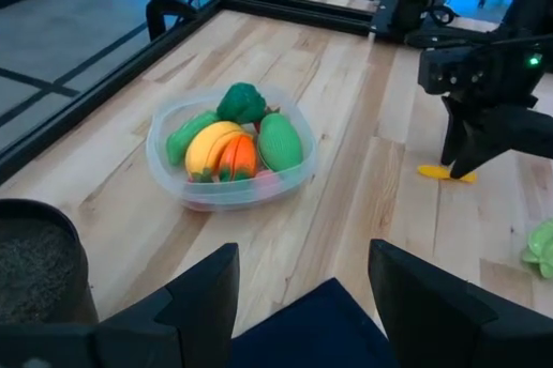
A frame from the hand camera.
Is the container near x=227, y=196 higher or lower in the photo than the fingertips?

In the photo, the container near x=227, y=196 appears higher than the fingertips.

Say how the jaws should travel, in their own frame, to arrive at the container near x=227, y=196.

Go 5.0 cm to the left, 5.4 cm down and 20.4 cm forward.

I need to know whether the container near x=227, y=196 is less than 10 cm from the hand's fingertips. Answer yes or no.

No.

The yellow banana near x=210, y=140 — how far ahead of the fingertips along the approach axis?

Still 27.6 cm.

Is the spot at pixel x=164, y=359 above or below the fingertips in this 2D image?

In the 2D image, the spot at pixel x=164, y=359 is below the fingertips.

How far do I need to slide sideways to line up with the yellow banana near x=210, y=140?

From here, 7.5 cm to the left.

